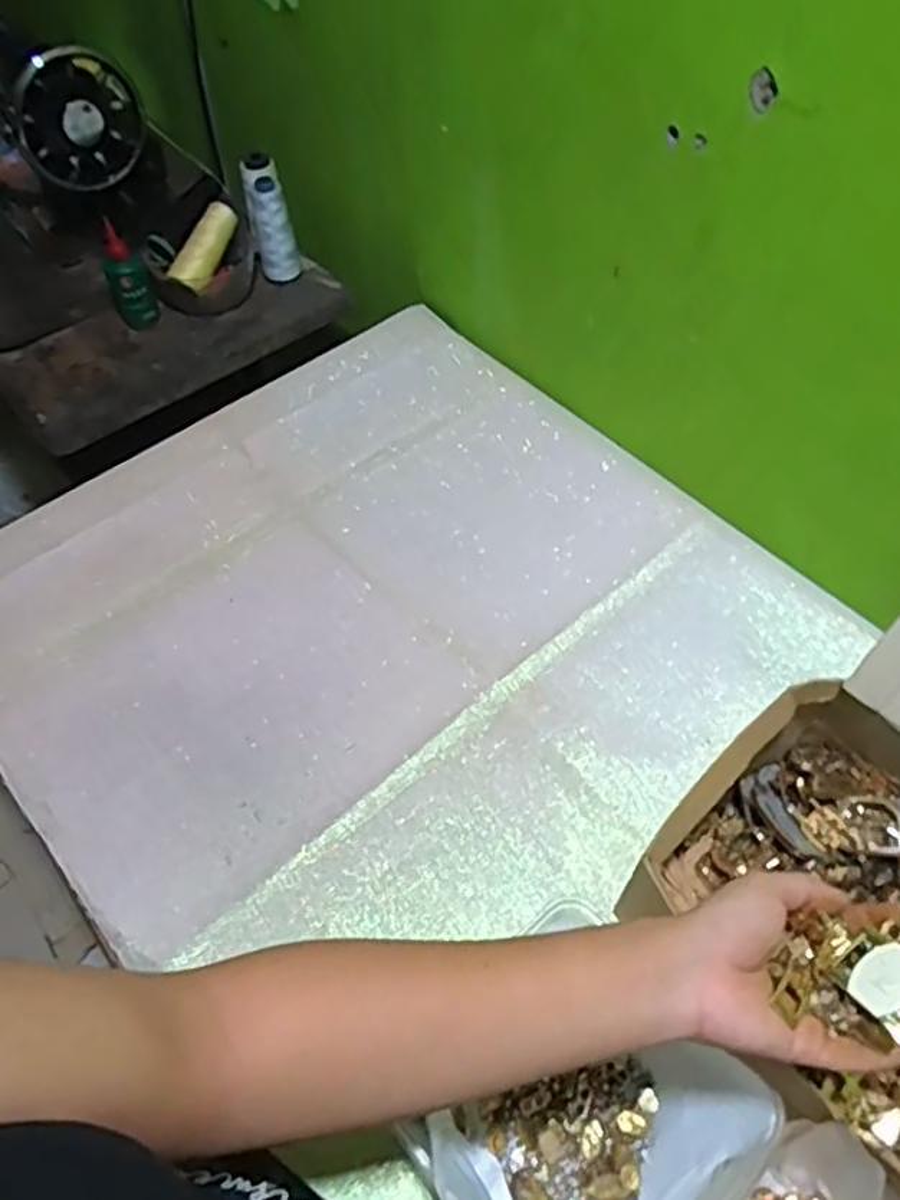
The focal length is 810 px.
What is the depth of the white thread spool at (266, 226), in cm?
93.0
